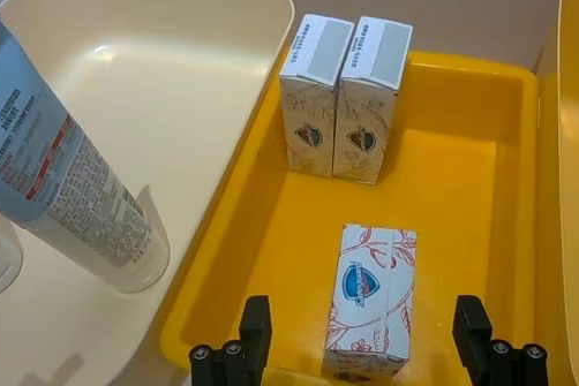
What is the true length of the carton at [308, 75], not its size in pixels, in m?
around 0.109 m
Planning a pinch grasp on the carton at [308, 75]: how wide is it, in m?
Around 0.034 m across.
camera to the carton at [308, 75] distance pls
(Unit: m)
Maybe 0.269 m.
